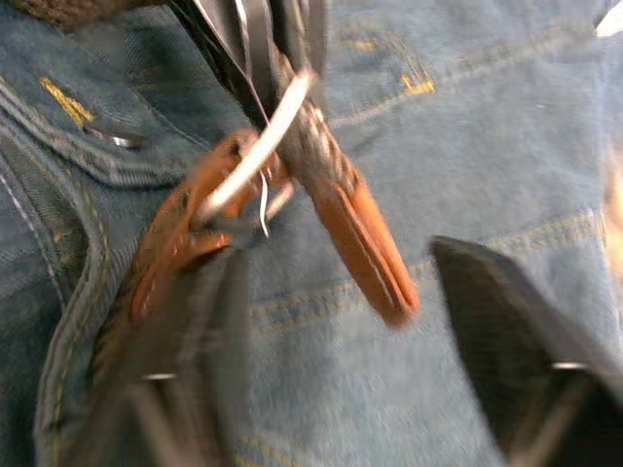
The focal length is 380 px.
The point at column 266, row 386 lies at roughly 130 millimetres from the camera.
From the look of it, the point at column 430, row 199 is 175 millimetres from the camera.
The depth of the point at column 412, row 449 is 145 millimetres.
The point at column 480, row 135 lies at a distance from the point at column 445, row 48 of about 50 millimetres.
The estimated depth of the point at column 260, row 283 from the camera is 137 millimetres.
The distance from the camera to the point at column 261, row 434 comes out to 125 millimetres.
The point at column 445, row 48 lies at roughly 199 millimetres from the camera.
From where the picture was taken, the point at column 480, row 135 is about 194 millimetres away.
